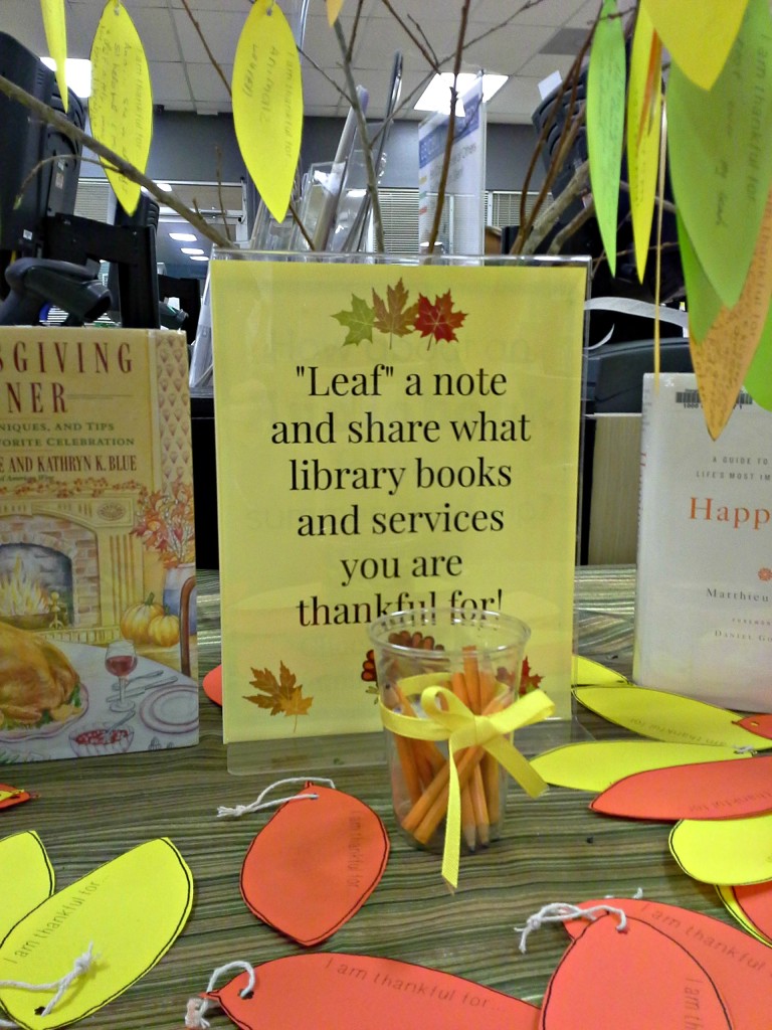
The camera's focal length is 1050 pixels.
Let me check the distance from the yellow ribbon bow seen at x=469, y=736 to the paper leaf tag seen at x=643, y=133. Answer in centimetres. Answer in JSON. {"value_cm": 28.4}
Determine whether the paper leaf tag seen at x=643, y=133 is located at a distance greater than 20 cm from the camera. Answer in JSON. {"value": true}
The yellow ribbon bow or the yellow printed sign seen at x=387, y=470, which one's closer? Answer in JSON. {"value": "yellow ribbon bow"}
